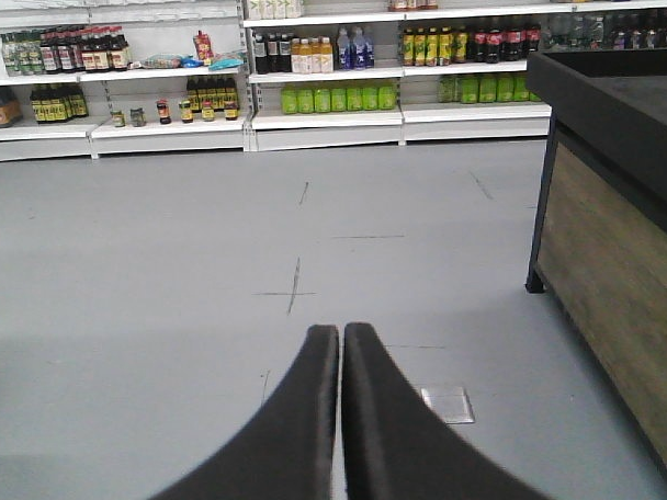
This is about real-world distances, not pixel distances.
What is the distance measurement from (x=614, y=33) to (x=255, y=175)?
2.183 metres

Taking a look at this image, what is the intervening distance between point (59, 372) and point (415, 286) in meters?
1.111

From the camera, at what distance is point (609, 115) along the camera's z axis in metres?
1.077

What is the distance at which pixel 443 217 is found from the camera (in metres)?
2.322

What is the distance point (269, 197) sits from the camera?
260.7 centimetres

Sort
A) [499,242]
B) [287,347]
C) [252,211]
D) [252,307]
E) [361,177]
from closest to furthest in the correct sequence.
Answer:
[287,347], [252,307], [499,242], [252,211], [361,177]

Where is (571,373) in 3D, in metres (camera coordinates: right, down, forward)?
(0.627, 0.326, 1.460)

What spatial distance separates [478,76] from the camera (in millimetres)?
3265

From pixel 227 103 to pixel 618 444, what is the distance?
9.114 feet

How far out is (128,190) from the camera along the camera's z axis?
2780 millimetres

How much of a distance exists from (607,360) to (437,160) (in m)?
1.830

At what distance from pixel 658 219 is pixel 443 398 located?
661 millimetres

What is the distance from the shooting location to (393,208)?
2.425 m

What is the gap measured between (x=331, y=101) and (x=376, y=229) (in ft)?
4.441

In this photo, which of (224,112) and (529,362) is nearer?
(529,362)

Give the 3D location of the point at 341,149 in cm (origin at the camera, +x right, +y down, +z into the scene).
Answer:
(4.6, -59.5, 319.7)

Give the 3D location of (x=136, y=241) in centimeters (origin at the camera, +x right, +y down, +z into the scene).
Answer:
(-81.5, -3.5, 226.4)

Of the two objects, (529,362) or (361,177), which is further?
(361,177)

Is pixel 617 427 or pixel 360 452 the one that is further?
pixel 617 427

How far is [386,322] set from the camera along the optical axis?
1.691m

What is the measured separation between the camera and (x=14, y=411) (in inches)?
56.56

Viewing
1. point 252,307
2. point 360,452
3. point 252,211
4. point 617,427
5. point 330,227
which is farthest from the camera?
point 252,211

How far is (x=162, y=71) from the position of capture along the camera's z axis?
10.123 feet
